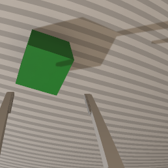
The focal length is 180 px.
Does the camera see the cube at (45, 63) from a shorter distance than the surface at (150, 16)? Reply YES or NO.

YES.

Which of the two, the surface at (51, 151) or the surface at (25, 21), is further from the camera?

surface at (51, 151)

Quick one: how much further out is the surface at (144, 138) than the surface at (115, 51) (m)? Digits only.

0.157

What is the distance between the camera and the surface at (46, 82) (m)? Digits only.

0.209

